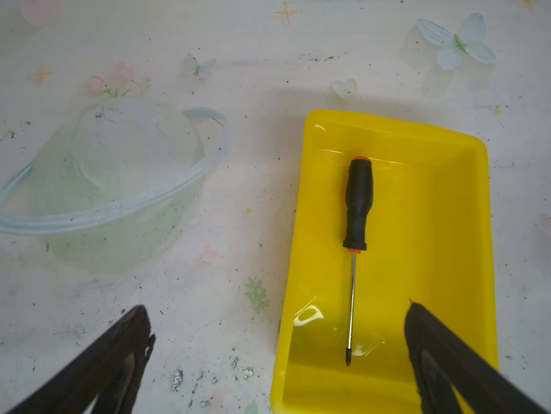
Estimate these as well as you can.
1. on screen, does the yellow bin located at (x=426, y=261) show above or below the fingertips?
Above.
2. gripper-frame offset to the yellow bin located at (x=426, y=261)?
168 mm right, 127 mm down, 158 mm forward.
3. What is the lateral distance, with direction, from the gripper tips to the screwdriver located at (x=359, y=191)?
87 mm right.
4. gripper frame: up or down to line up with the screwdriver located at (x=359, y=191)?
Down.
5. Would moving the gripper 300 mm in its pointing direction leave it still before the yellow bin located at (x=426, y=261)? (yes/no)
No.
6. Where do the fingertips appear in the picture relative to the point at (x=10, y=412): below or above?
Above.
